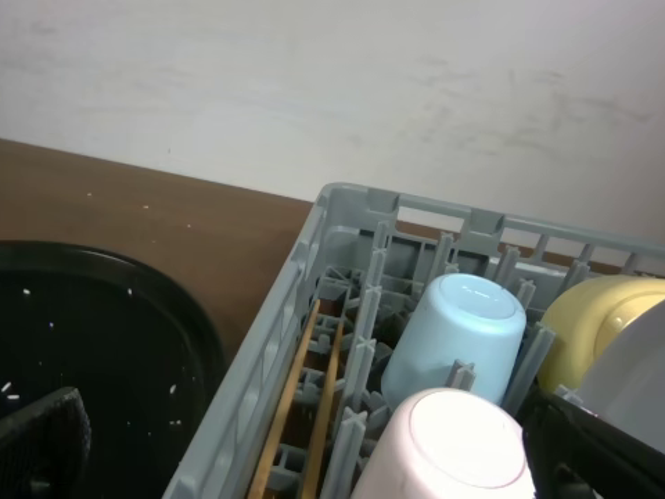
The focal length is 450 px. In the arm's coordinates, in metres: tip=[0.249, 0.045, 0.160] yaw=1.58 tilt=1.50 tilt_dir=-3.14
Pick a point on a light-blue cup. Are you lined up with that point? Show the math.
Light-blue cup: at (464, 327)
Going straight down, the gripper lands: below the image
Offset right in the image ~ 0.096 m
Offset up in the image ~ 0.126 m
Image right, in the arm's axes = (cos(yaw), sin(yaw)) = (cos(1.58), sin(1.58)) = (-0.009, 1.000)
Image up, in the arm's axes = (-sin(yaw), cos(yaw)) = (-1.000, -0.009)
Move = offset right * image right + offset up * image up = 0.096 * (-0.009, 1.000) + 0.126 * (-1.000, -0.009) = (-0.127, 0.095) m
Goal = tip + move = (0.249, 0.045) + (-0.127, 0.095) = (0.122, 0.140) m
Distance to move = sqrt((-0.127)**2 + 0.095**2) = 0.159 m
Lined up (within 0.02 m)? 0.159 >= 0.02, so no
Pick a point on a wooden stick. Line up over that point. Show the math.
Wooden stick: at (265, 465)
Going straight down, the gripper lands: below the image
Offset right in the image ~ -0.002 m
Offset up in the image ~ 0.096 m
Image right, in the arm's axes = (cos(yaw), sin(yaw)) = (cos(1.58), sin(1.58)) = (-0.009, 1.000)
Image up, in the arm's axes = (-sin(yaw), cos(yaw)) = (-1.000, -0.009)
Move = offset right * image right + offset up * image up = -0.002 * (-0.009, 1.000) + 0.096 * (-1.000, -0.009) = (-0.096, -0.003) m
Goal = tip + move = (0.249, 0.045) + (-0.096, -0.003) = (0.153, 0.042) m
Distance to move = sqrt((-0.096)**2 + (-0.003)**2) = 0.096 m
Lined up to begin with (within 0.02 m)? 0.096 >= 0.02, so no
